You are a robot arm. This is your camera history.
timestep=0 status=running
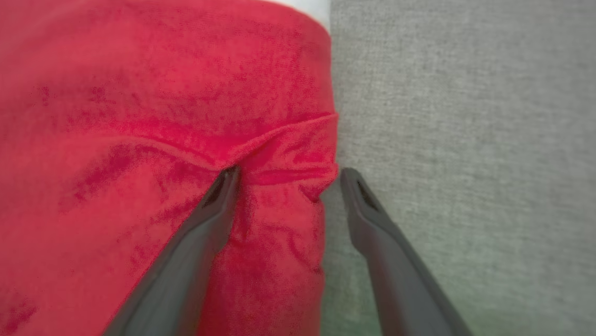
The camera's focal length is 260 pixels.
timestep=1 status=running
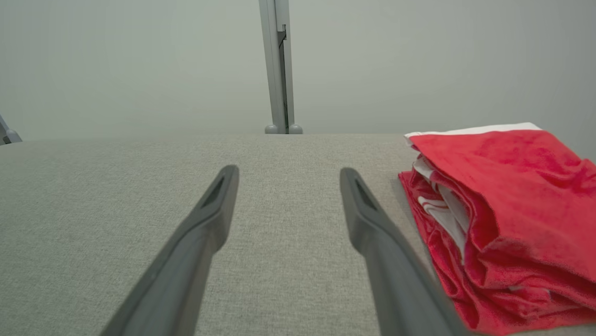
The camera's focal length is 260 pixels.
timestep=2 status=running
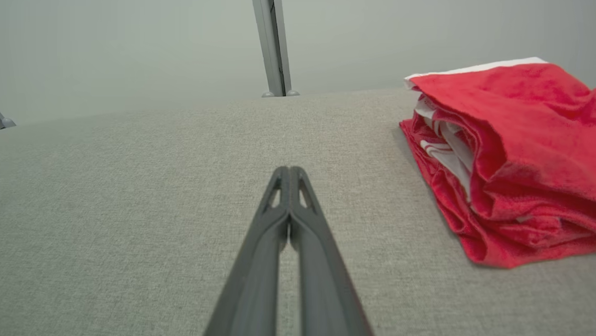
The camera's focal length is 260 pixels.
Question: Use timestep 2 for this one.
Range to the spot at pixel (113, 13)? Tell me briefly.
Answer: Maybe 23.8 inches.

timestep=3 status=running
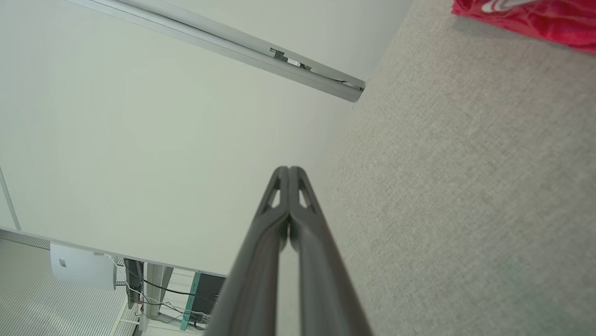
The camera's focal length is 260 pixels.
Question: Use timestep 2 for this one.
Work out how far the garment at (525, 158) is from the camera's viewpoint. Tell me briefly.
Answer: Roughly 5.8 inches.

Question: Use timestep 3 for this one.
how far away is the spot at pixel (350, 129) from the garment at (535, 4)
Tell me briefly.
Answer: About 10.1 inches.

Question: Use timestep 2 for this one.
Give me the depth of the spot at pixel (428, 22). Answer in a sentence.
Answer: It's 22.5 inches away.

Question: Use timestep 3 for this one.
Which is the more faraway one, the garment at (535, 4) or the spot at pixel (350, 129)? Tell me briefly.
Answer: Looks like the spot at pixel (350, 129).

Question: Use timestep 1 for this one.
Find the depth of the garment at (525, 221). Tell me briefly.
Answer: About 6.4 inches.

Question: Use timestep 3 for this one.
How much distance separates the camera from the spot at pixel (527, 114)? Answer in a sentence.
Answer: I'd say 5.7 inches.

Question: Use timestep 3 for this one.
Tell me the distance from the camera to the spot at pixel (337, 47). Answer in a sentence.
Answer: The spot at pixel (337, 47) sits about 24.0 inches away.

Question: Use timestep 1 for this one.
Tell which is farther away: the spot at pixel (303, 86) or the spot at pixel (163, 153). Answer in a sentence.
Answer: It would be the spot at pixel (303, 86).

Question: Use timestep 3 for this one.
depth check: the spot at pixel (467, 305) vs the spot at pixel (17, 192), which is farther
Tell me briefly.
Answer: Probably the spot at pixel (17, 192).

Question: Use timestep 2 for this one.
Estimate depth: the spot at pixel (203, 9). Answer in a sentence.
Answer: It's 23.1 inches away.

